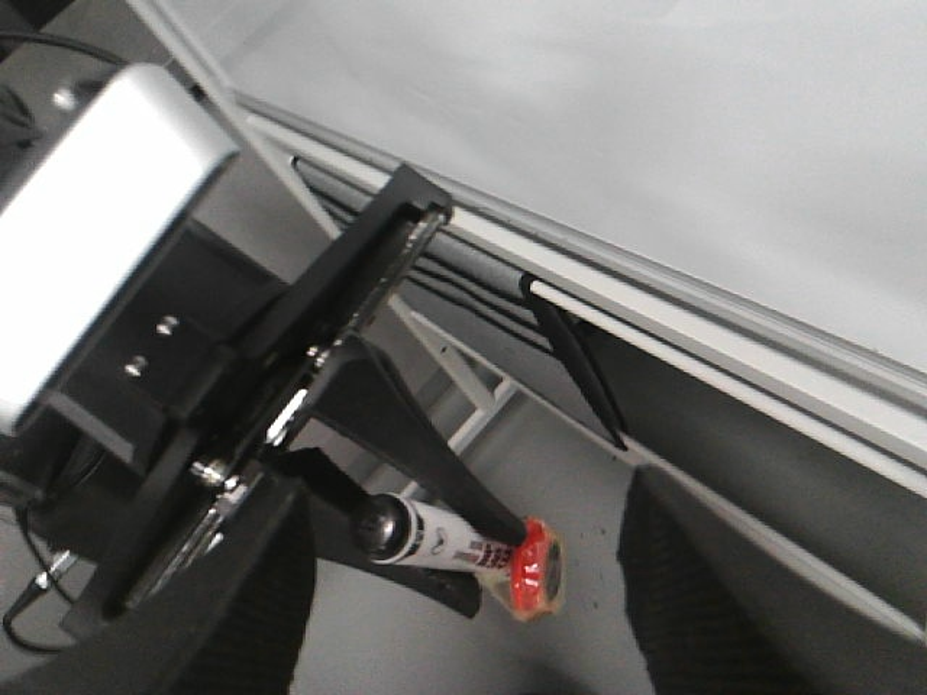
How far is the marker at pixel (433, 539) from the fingertips, broken down into sideways, up-down and forward-back? Answer: left by 1 centimeter, then down by 4 centimeters, then forward by 5 centimeters
Report the distance the whiteboard at pixel (652, 132) lies ahead of the fingertips along the gripper's heading. Answer: 19 centimeters
Across and up/down, how far is the whiteboard at pixel (652, 132) from where the TCP is pointing? Answer: right by 7 centimeters, then up by 5 centimeters
